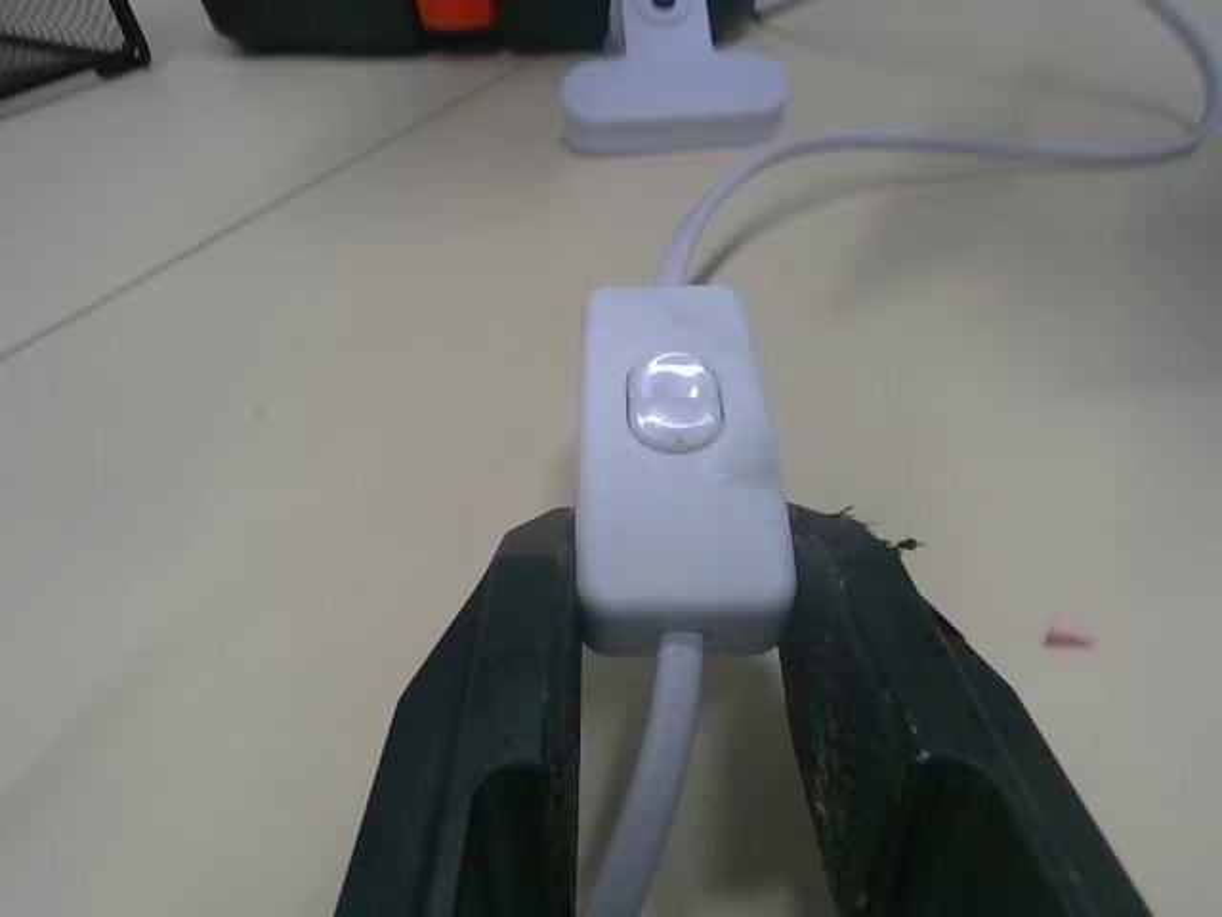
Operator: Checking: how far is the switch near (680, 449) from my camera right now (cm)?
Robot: Roughly 8.6 cm from the viewpoint.
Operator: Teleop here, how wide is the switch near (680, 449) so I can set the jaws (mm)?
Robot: Approximately 23 mm.
